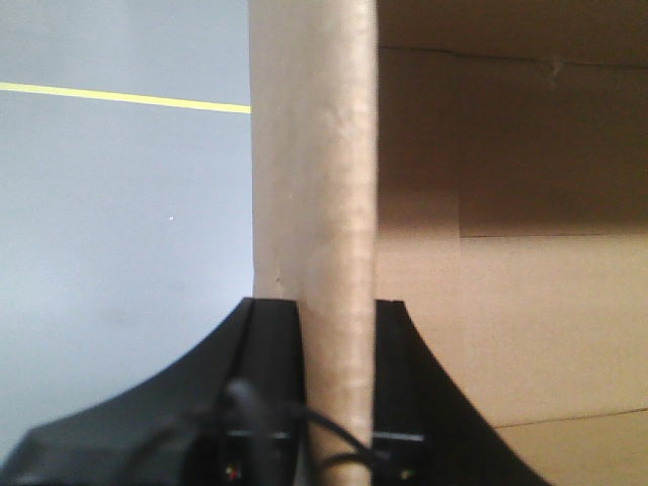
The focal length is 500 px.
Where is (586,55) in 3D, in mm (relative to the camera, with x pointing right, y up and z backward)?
(192, 114, -353)

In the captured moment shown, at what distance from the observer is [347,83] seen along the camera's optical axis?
8.7 centimetres

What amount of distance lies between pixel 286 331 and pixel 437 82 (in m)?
0.289

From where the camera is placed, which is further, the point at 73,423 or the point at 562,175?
the point at 562,175

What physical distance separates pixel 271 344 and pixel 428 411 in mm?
30

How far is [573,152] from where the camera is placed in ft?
1.222

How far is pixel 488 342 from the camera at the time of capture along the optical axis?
0.339m

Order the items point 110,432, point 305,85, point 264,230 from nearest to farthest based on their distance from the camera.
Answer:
point 110,432
point 305,85
point 264,230

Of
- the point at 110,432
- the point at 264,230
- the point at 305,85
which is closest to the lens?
the point at 110,432

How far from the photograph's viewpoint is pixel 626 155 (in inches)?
15.08

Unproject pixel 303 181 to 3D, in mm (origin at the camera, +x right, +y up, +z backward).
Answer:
(-2, 8, -108)

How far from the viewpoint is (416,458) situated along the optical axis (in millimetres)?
69

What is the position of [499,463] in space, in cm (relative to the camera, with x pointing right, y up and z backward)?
(2.5, -3.2, -6.7)

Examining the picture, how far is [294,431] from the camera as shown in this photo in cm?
7.9

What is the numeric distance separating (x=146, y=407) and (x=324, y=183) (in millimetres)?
47

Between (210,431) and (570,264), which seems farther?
(570,264)

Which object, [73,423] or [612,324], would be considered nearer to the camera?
[73,423]

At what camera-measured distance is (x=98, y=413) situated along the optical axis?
68mm

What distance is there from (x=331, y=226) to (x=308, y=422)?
0.108 feet

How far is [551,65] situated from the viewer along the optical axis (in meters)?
0.367

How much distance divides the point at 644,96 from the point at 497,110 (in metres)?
0.122

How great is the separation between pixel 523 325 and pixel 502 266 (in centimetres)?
4.2

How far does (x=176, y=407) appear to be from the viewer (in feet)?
0.227
